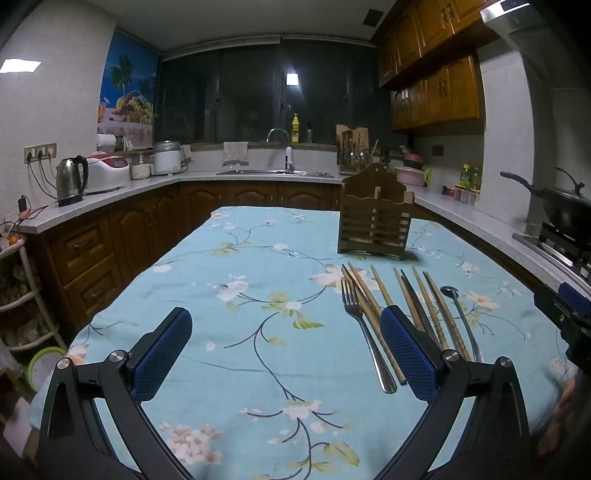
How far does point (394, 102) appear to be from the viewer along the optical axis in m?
1.61

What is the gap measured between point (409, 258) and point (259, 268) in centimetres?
30.5

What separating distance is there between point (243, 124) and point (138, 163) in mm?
1035

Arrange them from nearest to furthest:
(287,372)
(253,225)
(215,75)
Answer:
(287,372), (253,225), (215,75)

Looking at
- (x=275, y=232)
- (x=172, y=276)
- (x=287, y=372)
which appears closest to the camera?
(x=287, y=372)

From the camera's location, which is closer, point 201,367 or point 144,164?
point 201,367

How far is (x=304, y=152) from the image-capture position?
1840 mm

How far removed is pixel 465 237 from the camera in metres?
0.57

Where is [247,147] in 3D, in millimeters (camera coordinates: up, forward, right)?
(835, 1873, -324)

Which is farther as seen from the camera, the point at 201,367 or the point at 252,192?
the point at 252,192

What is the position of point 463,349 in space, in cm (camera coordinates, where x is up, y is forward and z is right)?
(-12.5, 18.2, 20.9)

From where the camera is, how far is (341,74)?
5.606 ft

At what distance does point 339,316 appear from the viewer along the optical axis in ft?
0.86

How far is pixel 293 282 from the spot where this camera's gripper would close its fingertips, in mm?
207

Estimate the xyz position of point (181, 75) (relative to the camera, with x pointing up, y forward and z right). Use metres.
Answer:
(1.781, 1.759, -1.097)

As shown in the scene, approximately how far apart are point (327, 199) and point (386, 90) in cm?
143.4

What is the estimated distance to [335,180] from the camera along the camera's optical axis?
1.39 m

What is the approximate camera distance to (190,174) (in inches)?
65.77

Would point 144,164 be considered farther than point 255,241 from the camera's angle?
Yes

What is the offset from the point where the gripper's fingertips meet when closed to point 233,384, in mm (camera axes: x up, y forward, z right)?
(-89, 36, -44)

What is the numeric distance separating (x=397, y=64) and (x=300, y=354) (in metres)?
1.95

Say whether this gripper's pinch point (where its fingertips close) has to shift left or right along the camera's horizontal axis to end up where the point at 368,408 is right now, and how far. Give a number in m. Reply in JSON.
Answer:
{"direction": "right", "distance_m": 0.070}

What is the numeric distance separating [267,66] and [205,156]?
1098 millimetres

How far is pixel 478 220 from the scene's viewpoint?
1.920ft

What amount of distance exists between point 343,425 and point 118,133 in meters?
2.22

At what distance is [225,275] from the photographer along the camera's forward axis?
343 millimetres

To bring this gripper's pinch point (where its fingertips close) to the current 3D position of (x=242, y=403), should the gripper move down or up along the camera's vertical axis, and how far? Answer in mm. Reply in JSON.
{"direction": "down", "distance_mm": 96}
